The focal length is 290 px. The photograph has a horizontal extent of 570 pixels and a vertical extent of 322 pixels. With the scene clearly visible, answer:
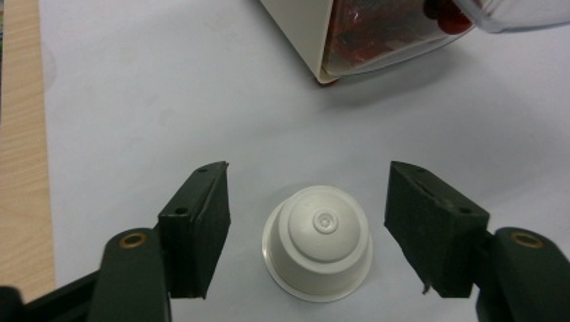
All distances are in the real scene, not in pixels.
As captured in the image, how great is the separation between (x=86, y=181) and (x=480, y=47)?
0.908 ft

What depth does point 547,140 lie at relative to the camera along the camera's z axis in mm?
175

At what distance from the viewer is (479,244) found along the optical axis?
0.066 m

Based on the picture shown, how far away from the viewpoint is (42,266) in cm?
15.4

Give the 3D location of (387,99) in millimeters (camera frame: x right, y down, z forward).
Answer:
(67, -40, 189)

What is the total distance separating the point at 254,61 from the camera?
20.5cm

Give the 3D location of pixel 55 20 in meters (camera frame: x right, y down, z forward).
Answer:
(-0.181, -0.111, 0.228)

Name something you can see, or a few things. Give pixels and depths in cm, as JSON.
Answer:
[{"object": "white mat", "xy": [136, 101], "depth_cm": 18.7}]

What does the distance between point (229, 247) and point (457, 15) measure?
0.158 m

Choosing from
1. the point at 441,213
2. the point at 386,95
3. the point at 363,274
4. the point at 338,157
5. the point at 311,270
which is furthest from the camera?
the point at 386,95

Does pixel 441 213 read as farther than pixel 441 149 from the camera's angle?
No

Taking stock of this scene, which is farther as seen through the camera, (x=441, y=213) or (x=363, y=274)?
(x=363, y=274)

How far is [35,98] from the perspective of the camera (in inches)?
8.37

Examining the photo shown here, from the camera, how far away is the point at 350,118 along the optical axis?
18.1cm

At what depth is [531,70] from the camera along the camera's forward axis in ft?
0.666

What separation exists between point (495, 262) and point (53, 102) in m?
0.240

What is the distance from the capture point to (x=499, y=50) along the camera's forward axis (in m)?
0.212

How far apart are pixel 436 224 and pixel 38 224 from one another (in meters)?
0.203
